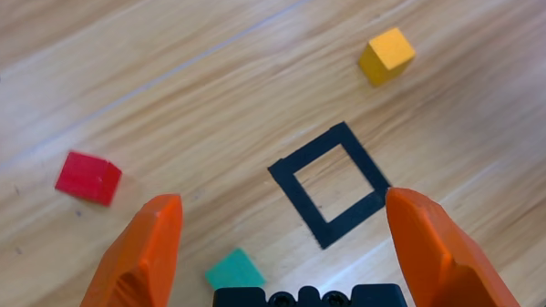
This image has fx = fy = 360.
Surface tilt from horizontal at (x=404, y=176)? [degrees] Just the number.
0

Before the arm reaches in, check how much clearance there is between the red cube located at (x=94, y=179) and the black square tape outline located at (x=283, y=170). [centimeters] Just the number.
15.0

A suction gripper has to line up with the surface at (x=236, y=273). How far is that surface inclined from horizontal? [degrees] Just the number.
6

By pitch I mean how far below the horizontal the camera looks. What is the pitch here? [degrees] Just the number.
71

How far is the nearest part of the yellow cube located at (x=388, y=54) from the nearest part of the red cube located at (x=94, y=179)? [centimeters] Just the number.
28.4

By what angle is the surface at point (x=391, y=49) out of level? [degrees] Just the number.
0

